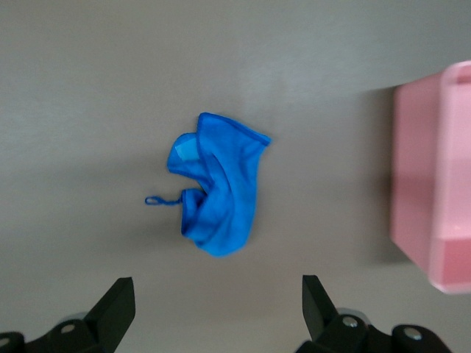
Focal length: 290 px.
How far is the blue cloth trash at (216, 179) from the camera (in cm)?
36.4
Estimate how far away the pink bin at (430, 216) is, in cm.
31.7
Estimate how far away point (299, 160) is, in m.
0.368
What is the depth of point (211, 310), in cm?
41.3
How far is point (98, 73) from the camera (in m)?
0.342
